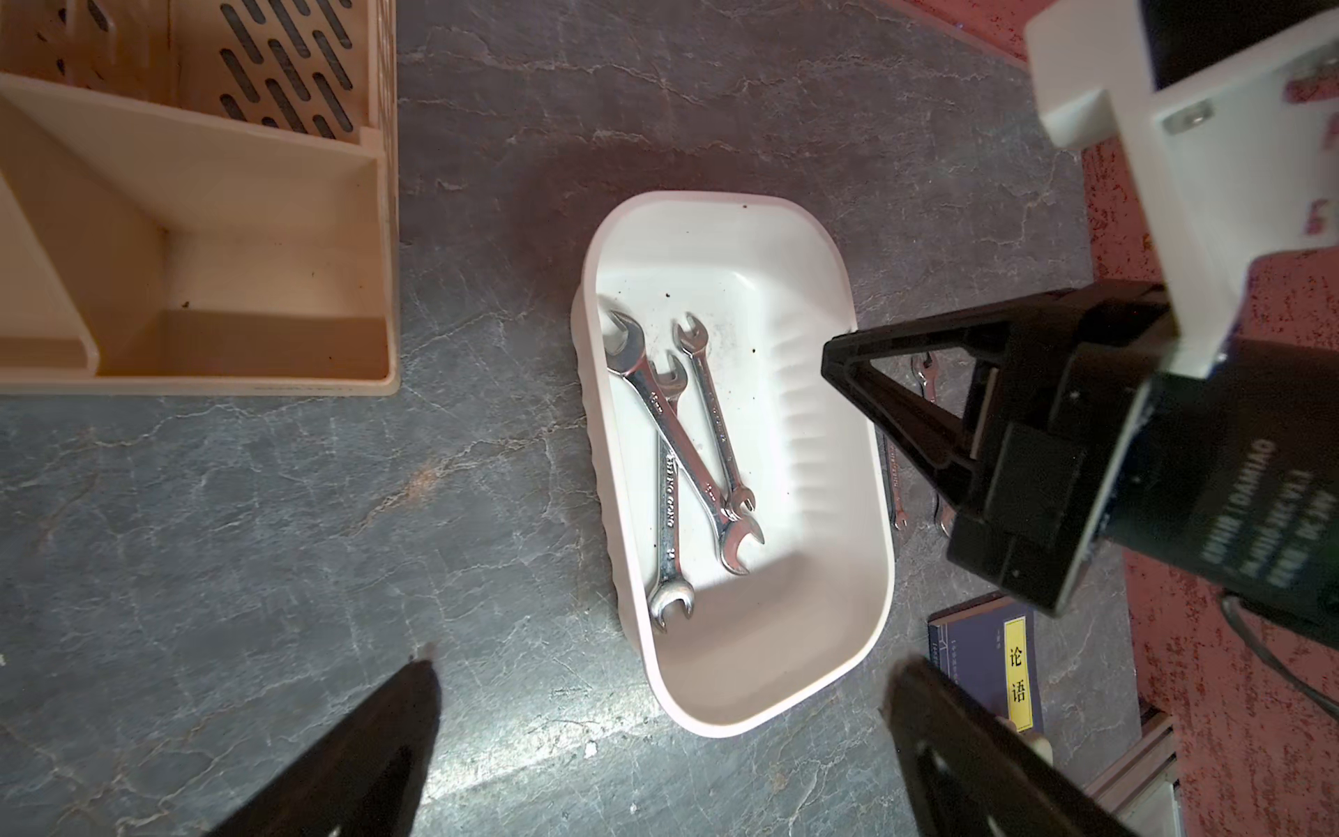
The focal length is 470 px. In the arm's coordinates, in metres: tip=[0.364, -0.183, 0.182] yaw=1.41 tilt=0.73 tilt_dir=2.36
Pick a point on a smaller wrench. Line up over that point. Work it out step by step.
Smaller wrench: at (671, 591)
Spot straight below the gripper: (516, 551)
Gap right in the image ≈ 0.087 m
Gap up in the image ≈ -0.028 m
Image right, in the arm's axes = (cos(yaw), sin(yaw)) = (cos(1.41), sin(1.41)) = (0.160, 0.987)
Image up, in the arm's axes = (-sin(yaw), cos(yaw)) = (-0.987, 0.160)
Move = gap right × image right + gap up × image up = 0.087 × (0.160, 0.987) + (-0.028) × (-0.987, 0.160) = (0.042, 0.081) m
New position = tip + move = (0.364, -0.183) + (0.042, 0.081) = (0.406, -0.102) m
Distance to move = √(0.042² + 0.081²) = 0.091 m
Lined up before moving (within 0.02 m)? 0.091 ≥ 0.02, so no
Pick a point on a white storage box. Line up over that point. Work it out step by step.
White storage box: at (736, 259)
Spot straight below the gripper: (516, 551)
Gap right in the image ≈ 0.129 m
Gap up in the image ≈ 0.164 m
Image right, in the arm's axes = (cos(yaw), sin(yaw)) = (cos(1.41), sin(1.41)) = (0.160, 0.987)
Image up, in the arm's axes = (-sin(yaw), cos(yaw)) = (-0.987, 0.160)
Move = gap right × image right + gap up × image up = 0.129 × (0.160, 0.987) + 0.164 × (-0.987, 0.160) = (-0.141, 0.154) m
New position = tip + move = (0.364, -0.183) + (-0.141, 0.154) = (0.223, -0.029) m
Distance to move = √((-0.141)² + 0.154²) = 0.209 m
Lined up before moving (within 0.02 m)? 0.209 ≥ 0.02, so no
